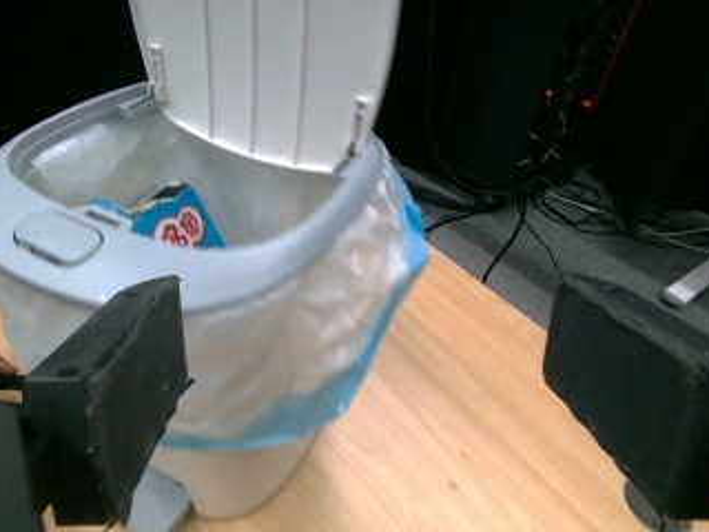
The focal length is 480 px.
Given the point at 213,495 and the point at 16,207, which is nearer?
the point at 16,207

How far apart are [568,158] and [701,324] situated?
779 millimetres

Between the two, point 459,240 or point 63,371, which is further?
point 459,240

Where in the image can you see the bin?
(187, 267)

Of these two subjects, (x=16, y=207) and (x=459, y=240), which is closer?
(x=16, y=207)

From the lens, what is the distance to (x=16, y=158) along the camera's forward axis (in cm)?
24.2

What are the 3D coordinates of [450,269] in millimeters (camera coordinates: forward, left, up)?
(592, -115, -4)

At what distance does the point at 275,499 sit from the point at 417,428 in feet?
0.448

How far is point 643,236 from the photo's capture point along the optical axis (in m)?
1.826

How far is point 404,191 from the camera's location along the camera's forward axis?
282mm

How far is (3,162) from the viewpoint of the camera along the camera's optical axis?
22.6 centimetres

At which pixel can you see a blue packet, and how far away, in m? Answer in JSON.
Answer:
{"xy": [178, 224], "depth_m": 0.325}

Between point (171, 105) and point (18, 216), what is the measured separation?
0.149 m

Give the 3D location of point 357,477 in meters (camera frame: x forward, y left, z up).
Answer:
(0.387, -0.002, -0.170)

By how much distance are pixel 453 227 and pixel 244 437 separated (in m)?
1.583

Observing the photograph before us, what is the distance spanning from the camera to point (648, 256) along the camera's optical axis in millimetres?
1740

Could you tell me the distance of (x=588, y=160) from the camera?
6.661 ft

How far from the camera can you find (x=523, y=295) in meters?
1.522

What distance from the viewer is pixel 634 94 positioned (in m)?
1.711
